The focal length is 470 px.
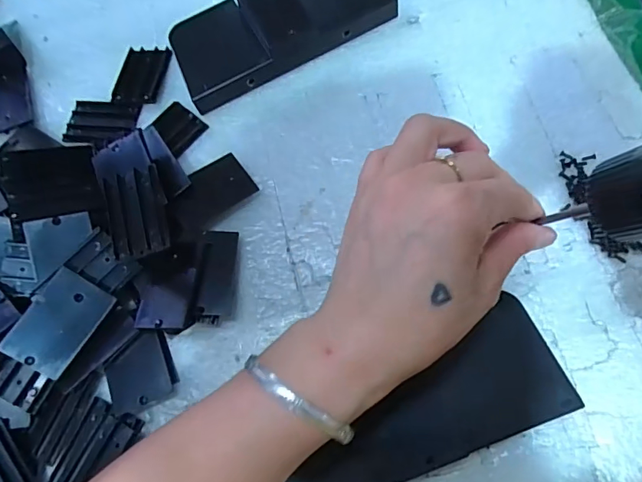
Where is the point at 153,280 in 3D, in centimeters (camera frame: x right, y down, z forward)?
(-10.3, 2.4, 28.5)

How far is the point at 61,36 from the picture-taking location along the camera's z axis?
39.2 centimetres

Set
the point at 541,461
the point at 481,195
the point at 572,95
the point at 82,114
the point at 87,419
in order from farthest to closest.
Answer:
the point at 82,114 → the point at 572,95 → the point at 87,419 → the point at 541,461 → the point at 481,195

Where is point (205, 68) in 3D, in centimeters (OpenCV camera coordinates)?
(-8.4, -12.5, 33.9)

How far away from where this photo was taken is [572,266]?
11.06 inches

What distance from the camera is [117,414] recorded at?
0.273 metres

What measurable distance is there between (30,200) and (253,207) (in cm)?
13.8

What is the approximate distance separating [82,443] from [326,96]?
274 mm

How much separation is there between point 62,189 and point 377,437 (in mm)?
244

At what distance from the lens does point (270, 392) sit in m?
0.189

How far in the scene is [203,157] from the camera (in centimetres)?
33.2

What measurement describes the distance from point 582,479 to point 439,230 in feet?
0.557

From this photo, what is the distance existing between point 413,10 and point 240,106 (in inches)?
6.02

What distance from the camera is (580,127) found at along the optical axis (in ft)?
1.008

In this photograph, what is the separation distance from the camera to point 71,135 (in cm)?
34.9

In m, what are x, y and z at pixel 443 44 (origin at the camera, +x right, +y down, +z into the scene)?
(0.091, -0.145, 0.345)

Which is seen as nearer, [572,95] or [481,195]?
[481,195]

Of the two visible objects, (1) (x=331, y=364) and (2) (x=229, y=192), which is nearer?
(1) (x=331, y=364)

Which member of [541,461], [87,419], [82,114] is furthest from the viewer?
[82,114]

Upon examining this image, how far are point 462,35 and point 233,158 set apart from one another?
19.2 centimetres

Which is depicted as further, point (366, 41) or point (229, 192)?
point (366, 41)

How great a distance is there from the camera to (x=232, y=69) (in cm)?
33.8

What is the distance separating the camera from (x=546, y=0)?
0.346 m
